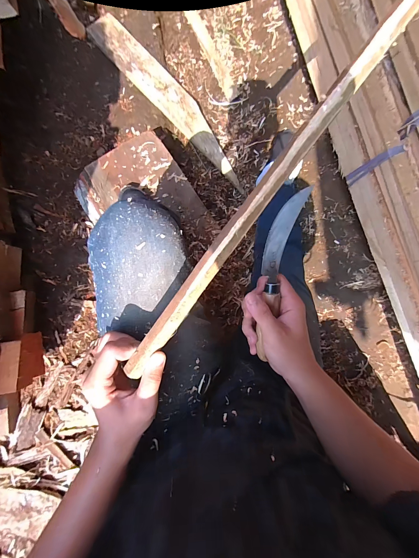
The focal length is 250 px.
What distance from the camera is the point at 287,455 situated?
1.018 ft

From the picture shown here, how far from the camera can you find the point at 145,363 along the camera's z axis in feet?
0.824

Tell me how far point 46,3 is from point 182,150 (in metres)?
0.667

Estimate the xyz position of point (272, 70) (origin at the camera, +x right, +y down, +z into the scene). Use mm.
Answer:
(221, -734, 895)

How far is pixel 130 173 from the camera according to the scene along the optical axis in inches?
30.58

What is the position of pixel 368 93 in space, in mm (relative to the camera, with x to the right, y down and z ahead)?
(401, -467, 642)

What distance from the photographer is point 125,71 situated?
880mm

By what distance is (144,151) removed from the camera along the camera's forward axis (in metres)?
0.775

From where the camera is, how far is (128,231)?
0.916 ft

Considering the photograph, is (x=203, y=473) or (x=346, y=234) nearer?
(x=203, y=473)

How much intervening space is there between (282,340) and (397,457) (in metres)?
0.193

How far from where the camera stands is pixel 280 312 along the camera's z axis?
303mm

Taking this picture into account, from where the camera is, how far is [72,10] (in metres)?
0.895

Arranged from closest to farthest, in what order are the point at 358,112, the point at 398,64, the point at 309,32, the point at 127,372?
the point at 127,372
the point at 398,64
the point at 358,112
the point at 309,32

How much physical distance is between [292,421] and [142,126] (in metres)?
0.969

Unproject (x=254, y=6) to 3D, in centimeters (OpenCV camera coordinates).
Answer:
(16.2, -98.1, 91.6)

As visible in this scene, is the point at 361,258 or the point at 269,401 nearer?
the point at 269,401

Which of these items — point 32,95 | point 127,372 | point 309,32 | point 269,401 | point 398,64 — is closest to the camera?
point 127,372

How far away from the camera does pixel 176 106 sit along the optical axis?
90.3 centimetres

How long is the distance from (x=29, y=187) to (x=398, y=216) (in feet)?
3.557

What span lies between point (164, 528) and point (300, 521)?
118 millimetres

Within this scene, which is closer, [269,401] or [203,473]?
[203,473]

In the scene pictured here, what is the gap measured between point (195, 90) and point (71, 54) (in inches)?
17.29
